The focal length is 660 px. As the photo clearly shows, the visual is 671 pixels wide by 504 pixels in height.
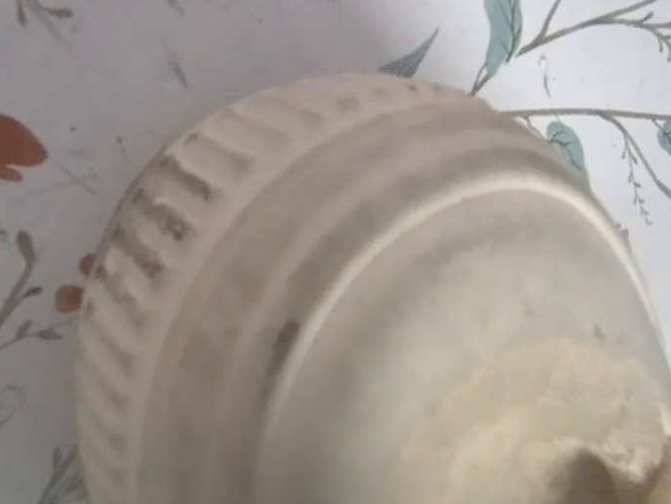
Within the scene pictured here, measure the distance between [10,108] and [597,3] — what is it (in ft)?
0.405

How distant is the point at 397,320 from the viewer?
83 mm

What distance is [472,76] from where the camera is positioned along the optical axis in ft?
0.442

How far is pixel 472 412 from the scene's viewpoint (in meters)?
0.091

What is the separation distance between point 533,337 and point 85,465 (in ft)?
0.218

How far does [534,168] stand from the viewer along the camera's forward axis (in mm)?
96

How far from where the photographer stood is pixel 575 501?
0.103 metres

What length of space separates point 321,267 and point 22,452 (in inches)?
2.30

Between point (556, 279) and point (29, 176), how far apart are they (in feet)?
0.254

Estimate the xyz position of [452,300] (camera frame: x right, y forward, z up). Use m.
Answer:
(0.014, 0.087, -0.006)

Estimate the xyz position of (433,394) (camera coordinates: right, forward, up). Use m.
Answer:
(0.012, 0.087, -0.017)

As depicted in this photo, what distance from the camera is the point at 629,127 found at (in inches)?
6.36

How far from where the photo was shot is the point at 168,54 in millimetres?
102

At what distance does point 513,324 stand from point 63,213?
6.7 cm

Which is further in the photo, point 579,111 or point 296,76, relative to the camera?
point 579,111

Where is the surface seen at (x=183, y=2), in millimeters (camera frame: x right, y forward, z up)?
(-25, 102, 37)

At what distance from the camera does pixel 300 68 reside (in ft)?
0.376

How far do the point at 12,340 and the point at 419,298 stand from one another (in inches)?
2.40

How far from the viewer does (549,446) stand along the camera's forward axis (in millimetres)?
99
